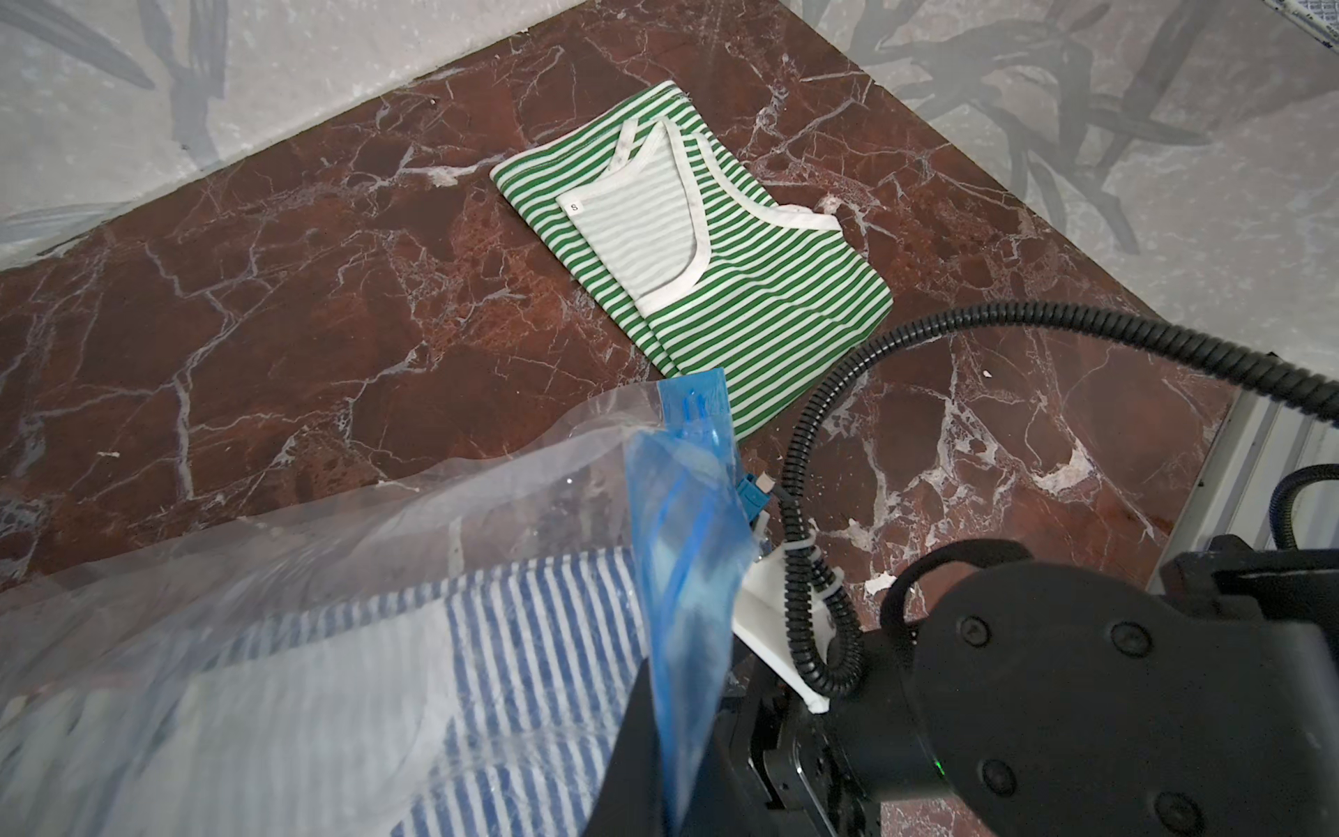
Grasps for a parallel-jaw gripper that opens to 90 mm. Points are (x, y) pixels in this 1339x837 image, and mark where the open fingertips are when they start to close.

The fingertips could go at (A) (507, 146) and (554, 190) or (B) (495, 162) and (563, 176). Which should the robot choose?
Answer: A

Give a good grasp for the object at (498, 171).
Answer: [[512, 145], [547, 195]]

